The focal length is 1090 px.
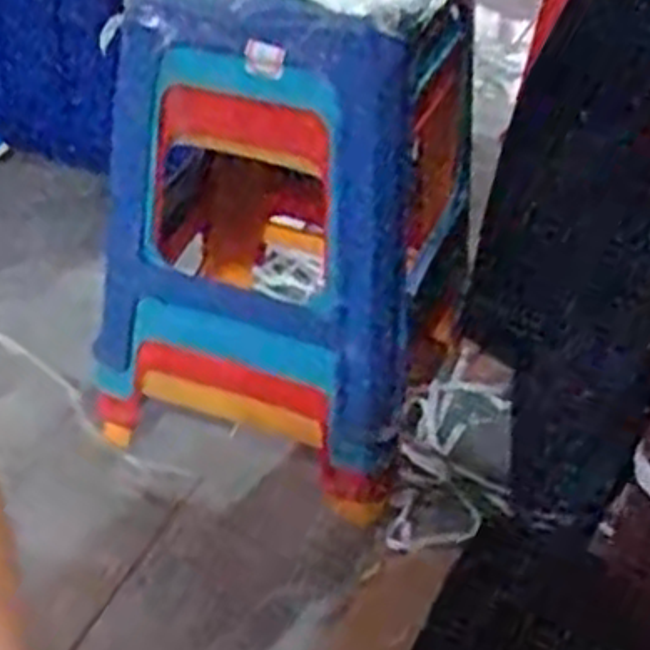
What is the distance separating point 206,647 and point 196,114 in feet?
1.68

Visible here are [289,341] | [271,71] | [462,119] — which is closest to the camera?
[271,71]

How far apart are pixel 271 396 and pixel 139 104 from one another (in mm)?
324

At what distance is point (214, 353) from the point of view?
1.11 m

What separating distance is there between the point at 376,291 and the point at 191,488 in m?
0.34

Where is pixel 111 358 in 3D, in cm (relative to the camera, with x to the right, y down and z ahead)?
(-23.1, 3.6, 117.0)

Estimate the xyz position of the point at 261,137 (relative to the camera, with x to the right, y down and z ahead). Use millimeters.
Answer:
(-58, -170, 1000)

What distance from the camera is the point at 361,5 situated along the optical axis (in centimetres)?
93.2

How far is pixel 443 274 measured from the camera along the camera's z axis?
52.67 inches

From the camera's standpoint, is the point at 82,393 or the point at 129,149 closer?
the point at 129,149

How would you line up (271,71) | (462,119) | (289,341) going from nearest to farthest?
1. (271,71)
2. (289,341)
3. (462,119)

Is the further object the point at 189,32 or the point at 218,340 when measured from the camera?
the point at 218,340

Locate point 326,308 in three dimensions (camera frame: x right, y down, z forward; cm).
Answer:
(0.1, -1.6, 106.8)

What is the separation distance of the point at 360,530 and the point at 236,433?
0.18m

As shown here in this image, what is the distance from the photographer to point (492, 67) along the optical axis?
1.98m

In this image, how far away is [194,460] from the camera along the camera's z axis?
1233 millimetres

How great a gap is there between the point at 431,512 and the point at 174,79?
0.49m

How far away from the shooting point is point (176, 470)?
4.064 feet

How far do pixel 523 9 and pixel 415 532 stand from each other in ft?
5.14

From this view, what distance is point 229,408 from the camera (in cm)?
113.0

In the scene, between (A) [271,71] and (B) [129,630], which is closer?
(A) [271,71]

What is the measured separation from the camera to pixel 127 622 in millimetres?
1089

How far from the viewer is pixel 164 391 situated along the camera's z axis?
1.16 metres
